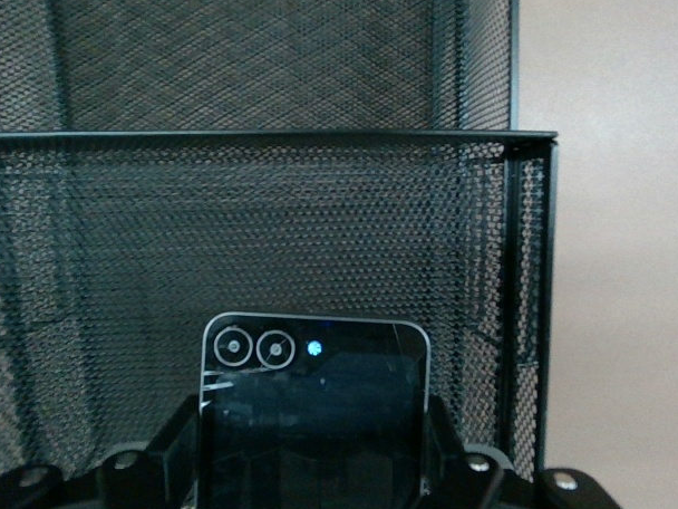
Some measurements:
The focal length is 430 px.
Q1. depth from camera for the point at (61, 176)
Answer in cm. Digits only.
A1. 27.4

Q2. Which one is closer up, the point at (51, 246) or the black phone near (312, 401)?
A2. black phone near (312, 401)

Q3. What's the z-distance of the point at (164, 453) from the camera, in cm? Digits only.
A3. 11.8

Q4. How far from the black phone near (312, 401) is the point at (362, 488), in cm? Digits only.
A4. 3.4

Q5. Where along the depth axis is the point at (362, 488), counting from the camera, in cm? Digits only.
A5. 14.5

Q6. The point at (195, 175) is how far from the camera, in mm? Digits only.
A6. 285

